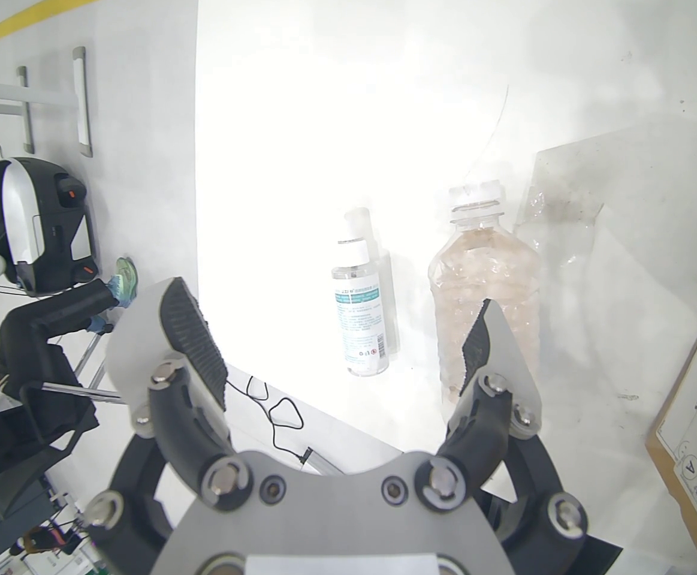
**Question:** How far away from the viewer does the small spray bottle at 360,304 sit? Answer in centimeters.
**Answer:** About 23.1 cm.

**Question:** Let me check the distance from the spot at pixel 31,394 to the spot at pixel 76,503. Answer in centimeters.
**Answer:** About 495.9 cm.

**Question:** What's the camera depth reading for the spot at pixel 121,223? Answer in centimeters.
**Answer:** About 135.1 cm.

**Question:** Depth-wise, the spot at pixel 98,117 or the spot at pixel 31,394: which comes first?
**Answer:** The spot at pixel 31,394.

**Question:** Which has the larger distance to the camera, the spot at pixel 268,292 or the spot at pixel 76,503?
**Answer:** The spot at pixel 76,503.

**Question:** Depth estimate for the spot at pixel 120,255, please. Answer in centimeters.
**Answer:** About 142.7 cm.

